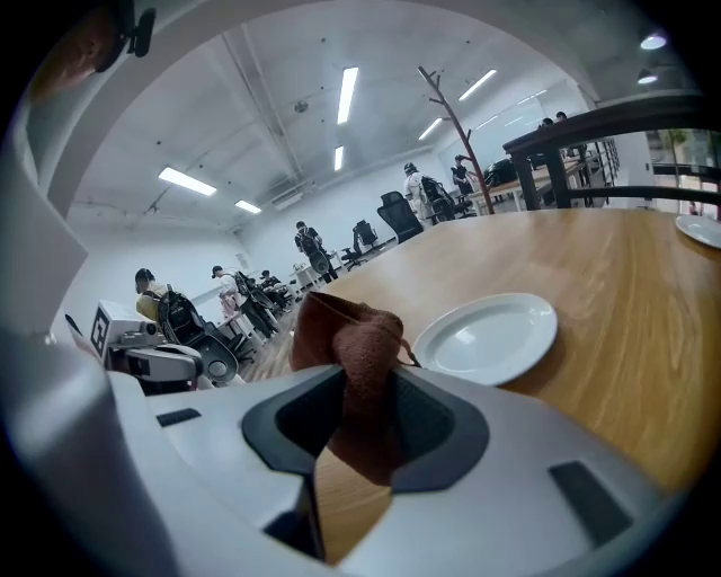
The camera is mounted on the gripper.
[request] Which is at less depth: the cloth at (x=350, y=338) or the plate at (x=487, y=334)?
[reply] The cloth.
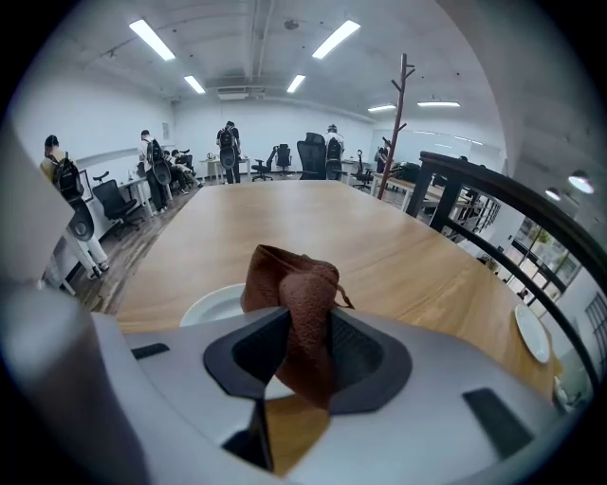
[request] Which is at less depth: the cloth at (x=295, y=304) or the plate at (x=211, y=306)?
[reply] The cloth.
